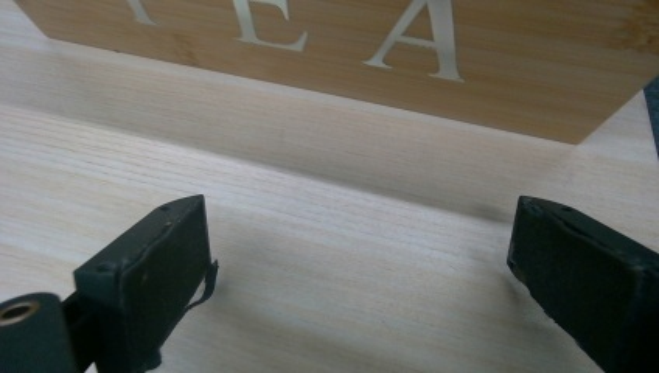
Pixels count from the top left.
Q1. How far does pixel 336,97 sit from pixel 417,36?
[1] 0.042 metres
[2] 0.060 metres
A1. [1]

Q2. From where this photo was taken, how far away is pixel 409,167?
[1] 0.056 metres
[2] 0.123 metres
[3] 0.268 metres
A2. [2]

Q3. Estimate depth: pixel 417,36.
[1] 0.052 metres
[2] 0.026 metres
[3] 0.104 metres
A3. [3]

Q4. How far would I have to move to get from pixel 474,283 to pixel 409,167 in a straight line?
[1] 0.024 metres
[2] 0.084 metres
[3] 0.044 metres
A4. [3]

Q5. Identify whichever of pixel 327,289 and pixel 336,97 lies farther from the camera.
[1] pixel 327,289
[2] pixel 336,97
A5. [2]

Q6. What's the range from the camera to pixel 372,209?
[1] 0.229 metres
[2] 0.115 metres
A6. [2]

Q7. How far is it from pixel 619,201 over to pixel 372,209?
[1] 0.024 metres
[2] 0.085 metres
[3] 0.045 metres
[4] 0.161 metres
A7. [2]

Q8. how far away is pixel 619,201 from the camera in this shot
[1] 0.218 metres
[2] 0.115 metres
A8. [2]

